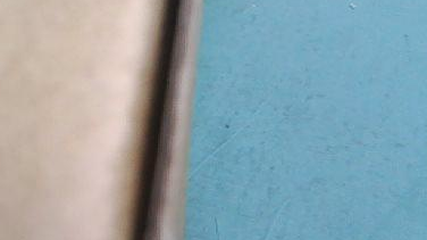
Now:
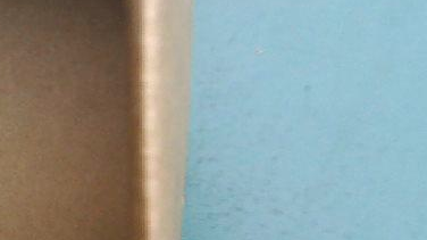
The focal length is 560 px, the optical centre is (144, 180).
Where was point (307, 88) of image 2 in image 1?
[407, 36]
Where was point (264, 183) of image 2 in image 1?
[381, 119]
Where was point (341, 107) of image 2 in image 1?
out of view
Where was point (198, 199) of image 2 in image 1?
[314, 133]
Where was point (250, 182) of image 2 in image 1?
[366, 118]
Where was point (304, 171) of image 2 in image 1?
[421, 108]
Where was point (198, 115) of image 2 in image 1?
[303, 57]
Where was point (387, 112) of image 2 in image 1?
out of view
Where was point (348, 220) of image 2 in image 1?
out of view
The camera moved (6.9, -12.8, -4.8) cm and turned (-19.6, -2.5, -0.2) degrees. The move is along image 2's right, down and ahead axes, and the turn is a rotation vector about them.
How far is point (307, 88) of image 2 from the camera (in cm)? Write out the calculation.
Match in image 1: (407, 36)
Lens distortion: small
Without the rotation = (407, 36) rotated by (19.6, 2.5, 0.2) degrees = (487, -204)
Disparity in y = -204 − 88 = -292 px
Pixels from centre = -204 − 180 = -384 px
Depth = (focal length × move down − pixels from centre × move ahead) ÷ disparity = (560 × (-12.8) − (-384) × (-4.8)) ÷ (-292) = (-7168 − 1843.2) ÷ (-292) = -9011.2 ÷ (-292) = 30.9 cm
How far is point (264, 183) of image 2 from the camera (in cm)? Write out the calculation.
Match in image 1: (381, 119)
Lens distortion: small
Without the rotation = (381, 119) rotated by (19.6, 2.5, 0.2) degrees = (438, -94)
Disparity in y = -94 − 183 = -277 px
Pixels from centre = -94 − 180 = -274 px
Depth = (focal length × move down − pixels from centre × move ahead) ÷ disparity = (560 × (-12.8) − (-274) × (-4.8)) ÷ (-277) = (-7168 − 1315.2) ÷ (-277) = -8483.2 ÷ (-277) = 30.6 cm
